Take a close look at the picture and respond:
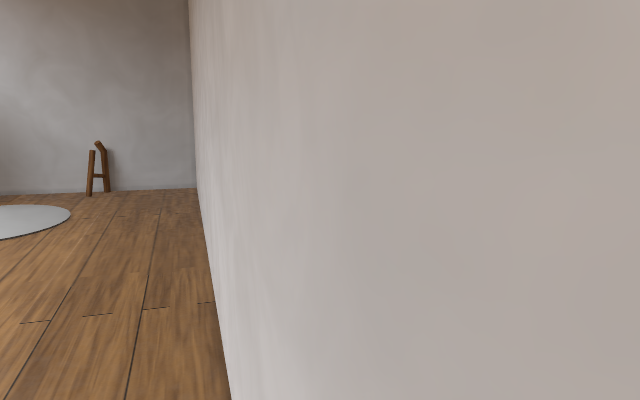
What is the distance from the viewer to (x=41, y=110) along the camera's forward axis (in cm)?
451.9

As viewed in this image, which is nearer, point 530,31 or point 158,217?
point 530,31

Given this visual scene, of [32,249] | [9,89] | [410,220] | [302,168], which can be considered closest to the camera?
[410,220]

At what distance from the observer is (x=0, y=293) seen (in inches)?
90.16

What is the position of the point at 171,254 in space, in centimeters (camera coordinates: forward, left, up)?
(290.8, 98.6, -36.2)

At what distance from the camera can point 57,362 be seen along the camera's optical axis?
5.578ft

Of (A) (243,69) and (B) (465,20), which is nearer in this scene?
(B) (465,20)

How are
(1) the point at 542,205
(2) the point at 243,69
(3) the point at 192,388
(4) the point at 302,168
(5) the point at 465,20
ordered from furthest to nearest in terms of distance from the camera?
(3) the point at 192,388, (2) the point at 243,69, (4) the point at 302,168, (5) the point at 465,20, (1) the point at 542,205

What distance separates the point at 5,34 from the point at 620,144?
215.76 inches

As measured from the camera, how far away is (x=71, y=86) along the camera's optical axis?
179.23 inches

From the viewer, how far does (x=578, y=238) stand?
5.15 inches

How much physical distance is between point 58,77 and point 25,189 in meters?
1.230

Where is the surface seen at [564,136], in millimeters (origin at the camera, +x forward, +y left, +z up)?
(134, -75, 19)

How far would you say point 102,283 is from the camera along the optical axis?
2.434m

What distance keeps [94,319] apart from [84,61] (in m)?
3.487

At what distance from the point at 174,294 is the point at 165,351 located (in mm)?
555

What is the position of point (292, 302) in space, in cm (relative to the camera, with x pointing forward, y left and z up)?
(51.1, 3.2, -12.0)

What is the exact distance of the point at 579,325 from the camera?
132mm

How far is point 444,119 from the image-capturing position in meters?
0.195

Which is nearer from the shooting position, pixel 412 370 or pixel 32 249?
pixel 412 370

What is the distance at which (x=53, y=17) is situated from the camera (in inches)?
172.43

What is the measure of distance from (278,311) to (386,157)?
1.308ft

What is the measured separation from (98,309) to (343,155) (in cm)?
219.1
